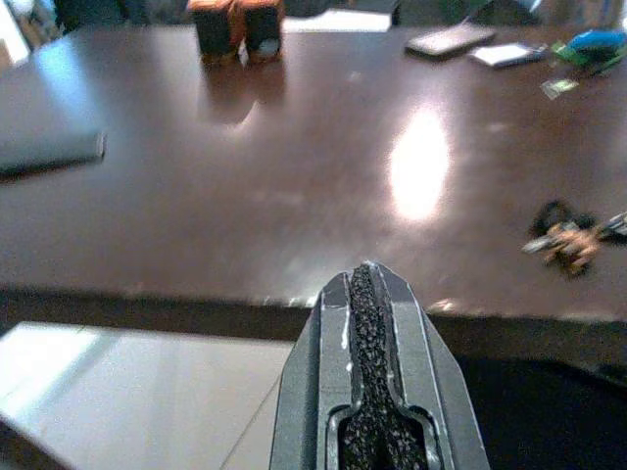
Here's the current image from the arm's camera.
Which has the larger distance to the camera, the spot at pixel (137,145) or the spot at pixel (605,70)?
spot at pixel (605,70)
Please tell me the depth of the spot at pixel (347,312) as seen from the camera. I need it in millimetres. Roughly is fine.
86
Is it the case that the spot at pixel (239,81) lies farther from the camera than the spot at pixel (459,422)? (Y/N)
Y.
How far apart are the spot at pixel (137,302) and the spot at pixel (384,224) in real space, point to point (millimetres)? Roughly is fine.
195
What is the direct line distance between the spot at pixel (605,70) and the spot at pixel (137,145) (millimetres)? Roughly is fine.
635
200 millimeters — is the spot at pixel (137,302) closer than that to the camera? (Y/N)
N.
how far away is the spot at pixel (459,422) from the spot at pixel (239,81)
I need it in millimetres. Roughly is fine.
603
